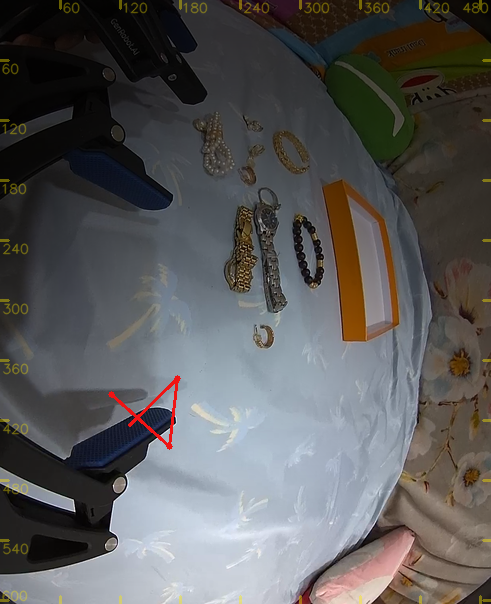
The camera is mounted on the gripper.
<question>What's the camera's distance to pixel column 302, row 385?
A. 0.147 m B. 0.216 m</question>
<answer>B</answer>
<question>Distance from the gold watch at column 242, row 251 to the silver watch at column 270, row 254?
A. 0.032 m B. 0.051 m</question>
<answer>A</answer>
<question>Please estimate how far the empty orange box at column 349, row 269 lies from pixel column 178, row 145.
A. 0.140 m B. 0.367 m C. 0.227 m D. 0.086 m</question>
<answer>C</answer>
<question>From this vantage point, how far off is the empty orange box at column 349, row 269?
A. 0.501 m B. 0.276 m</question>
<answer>B</answer>
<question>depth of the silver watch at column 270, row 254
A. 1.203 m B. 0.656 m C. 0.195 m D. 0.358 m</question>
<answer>C</answer>
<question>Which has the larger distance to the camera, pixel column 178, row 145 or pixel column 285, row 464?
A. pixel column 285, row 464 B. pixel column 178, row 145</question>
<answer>A</answer>
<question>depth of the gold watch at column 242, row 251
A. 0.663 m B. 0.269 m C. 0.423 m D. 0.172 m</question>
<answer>D</answer>
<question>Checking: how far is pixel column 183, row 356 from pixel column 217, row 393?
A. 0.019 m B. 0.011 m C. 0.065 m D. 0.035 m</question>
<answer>D</answer>
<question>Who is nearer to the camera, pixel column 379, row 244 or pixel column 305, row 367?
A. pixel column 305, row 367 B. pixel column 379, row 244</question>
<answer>A</answer>
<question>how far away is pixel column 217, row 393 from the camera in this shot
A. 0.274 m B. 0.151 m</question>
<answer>B</answer>
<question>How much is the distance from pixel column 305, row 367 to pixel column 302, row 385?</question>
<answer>0.018 m</answer>
